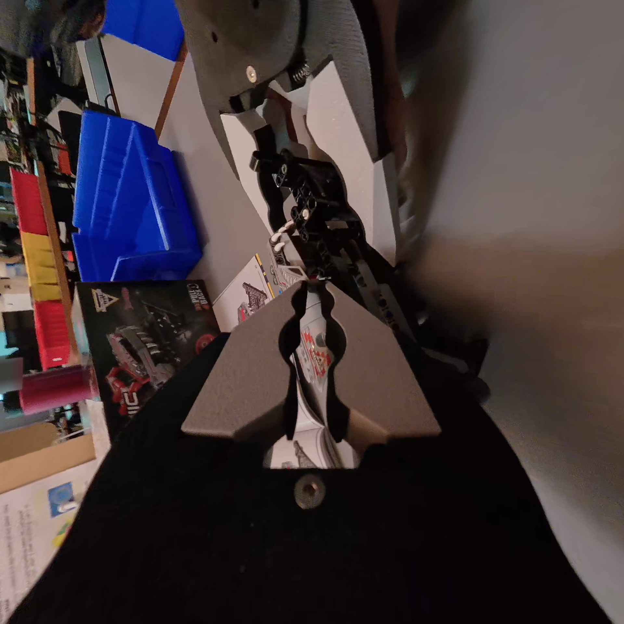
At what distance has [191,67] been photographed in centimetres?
34.1

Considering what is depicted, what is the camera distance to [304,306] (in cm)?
12.7

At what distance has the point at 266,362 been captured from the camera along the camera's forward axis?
0.276 ft

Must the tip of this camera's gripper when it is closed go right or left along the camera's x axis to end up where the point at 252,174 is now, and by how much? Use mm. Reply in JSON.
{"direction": "left", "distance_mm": 39}

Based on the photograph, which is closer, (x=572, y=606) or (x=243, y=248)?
(x=572, y=606)

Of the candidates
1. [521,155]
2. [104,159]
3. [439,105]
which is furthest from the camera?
[104,159]

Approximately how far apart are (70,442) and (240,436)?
40.6cm

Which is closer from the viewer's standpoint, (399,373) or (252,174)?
(399,373)

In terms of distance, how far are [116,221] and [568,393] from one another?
663 mm

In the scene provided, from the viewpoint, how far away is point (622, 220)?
114mm

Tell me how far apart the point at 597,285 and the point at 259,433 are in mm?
161

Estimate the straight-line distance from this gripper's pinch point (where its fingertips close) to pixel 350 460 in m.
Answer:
0.169

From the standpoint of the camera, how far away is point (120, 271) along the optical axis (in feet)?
1.050

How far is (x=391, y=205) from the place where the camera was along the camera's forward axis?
135mm

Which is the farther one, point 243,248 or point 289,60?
point 243,248

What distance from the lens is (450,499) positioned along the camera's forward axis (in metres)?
0.049

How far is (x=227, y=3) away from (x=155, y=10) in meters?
0.341

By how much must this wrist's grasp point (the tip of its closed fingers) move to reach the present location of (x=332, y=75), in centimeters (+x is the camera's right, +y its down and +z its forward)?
(0.8, -8.0, -4.7)

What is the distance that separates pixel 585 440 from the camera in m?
0.129

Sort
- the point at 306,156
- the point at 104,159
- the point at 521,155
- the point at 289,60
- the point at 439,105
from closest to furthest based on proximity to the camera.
the point at 289,60 < the point at 521,155 < the point at 439,105 < the point at 306,156 < the point at 104,159

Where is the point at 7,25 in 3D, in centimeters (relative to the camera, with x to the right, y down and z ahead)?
(-7.1, -6.7, 6.1)

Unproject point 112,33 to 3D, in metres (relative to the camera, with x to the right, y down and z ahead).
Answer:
(-0.235, -0.328, 0.309)

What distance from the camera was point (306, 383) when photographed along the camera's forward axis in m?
0.258

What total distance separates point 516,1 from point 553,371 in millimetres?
185

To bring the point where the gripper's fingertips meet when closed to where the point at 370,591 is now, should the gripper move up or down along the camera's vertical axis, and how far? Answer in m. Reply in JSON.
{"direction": "down", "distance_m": 0.056}

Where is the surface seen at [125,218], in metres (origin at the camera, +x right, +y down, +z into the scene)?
(-0.361, -0.180, 0.506)

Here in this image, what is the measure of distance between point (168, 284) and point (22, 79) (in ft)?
10.383
